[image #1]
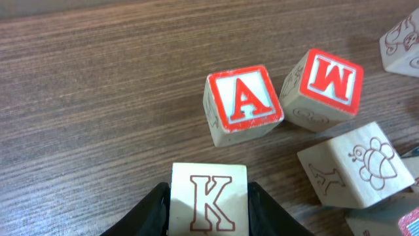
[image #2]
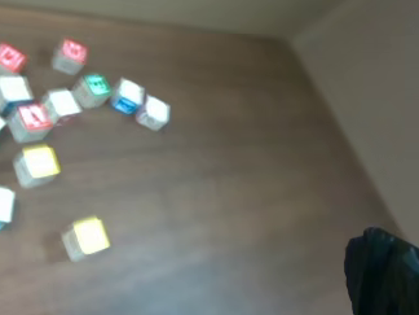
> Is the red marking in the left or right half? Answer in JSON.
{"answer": "left"}
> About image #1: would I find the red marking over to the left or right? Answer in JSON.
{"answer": "right"}
